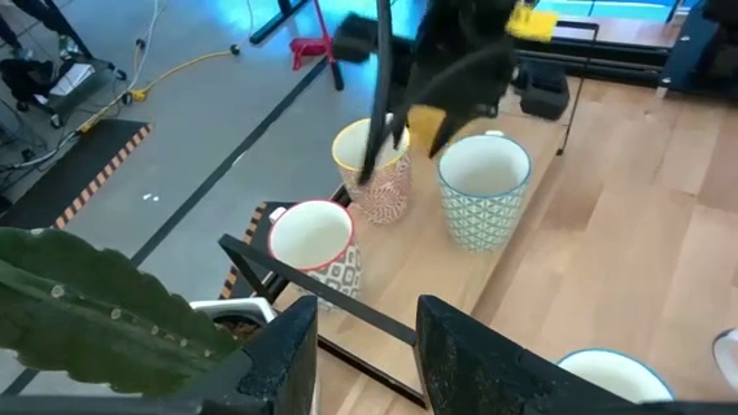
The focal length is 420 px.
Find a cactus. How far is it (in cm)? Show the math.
Location: (78, 305)
Endpoints: (63, 371), (110, 249)
Size in pixels = √((110 − 63)² + (371 − 249)²) = 131 px
True size ≈ 6.8 cm
Distance from the camera = focal length × true size ÷ size in pixels = 420 × 6.8 ÷ 131 = 21.8 cm
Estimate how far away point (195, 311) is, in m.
0.307
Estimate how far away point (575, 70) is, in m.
0.669
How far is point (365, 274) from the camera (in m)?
0.498
